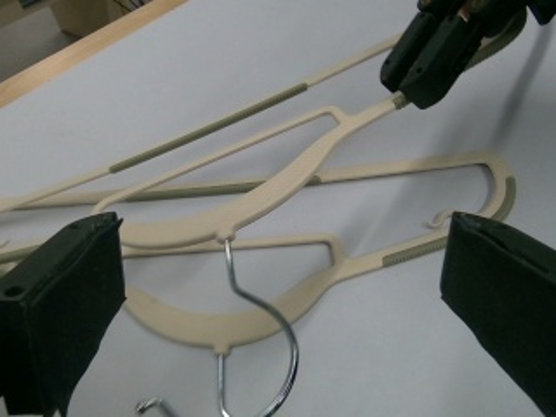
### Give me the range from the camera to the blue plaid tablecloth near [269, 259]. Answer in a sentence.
This image doesn't seem to have a blue plaid tablecloth in it.

### Report the depth value at the hook near [270, 308]. Tell me briefly.
22.3 centimeters or so.

